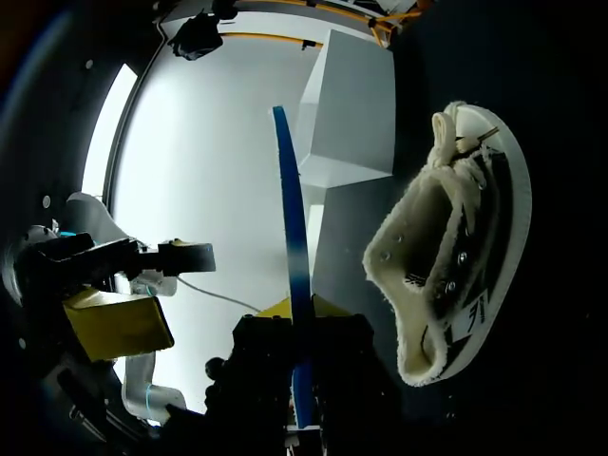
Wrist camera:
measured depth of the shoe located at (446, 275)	0.08 m
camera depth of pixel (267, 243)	1.52 m
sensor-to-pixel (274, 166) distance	1.46 m
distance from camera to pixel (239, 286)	1.52 m
